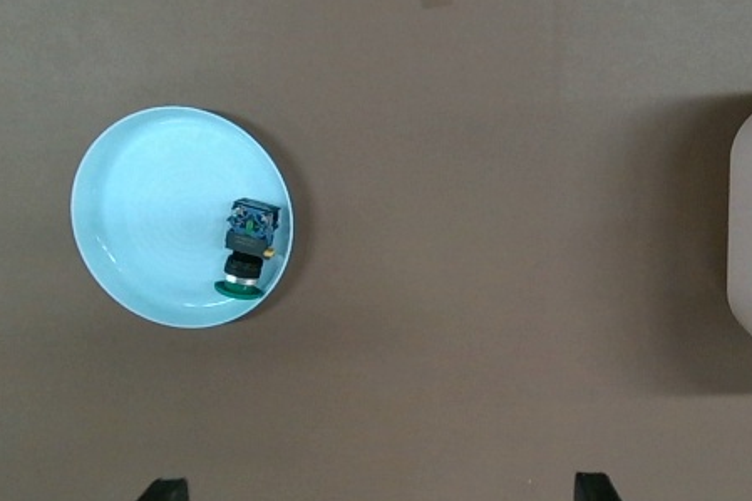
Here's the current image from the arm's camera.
(1) Set the gripper width for the light blue plate: how wide is it? Report lengths in cm.
Solution: 18.3
